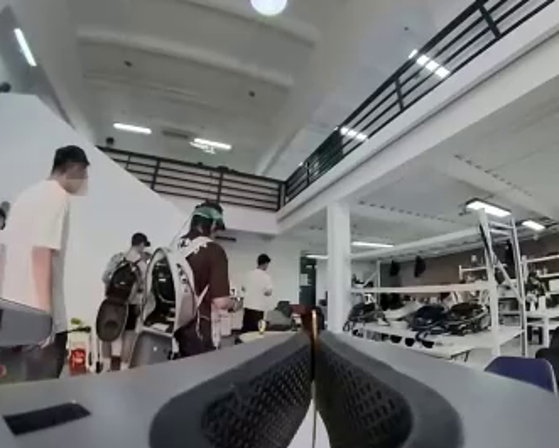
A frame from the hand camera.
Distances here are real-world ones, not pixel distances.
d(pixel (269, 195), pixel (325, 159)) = 261.3 cm.
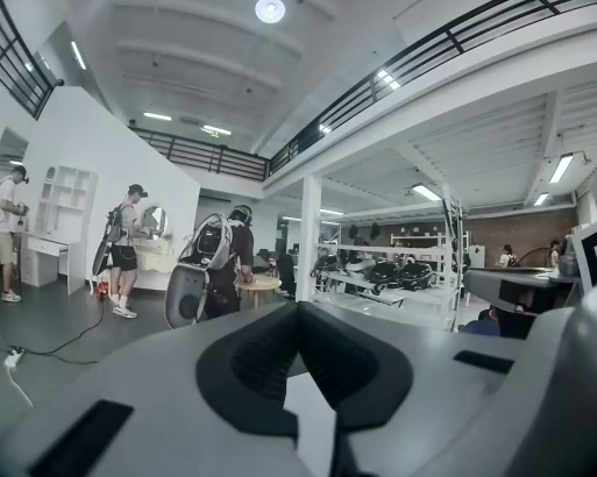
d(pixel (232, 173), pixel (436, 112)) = 639.0 cm.
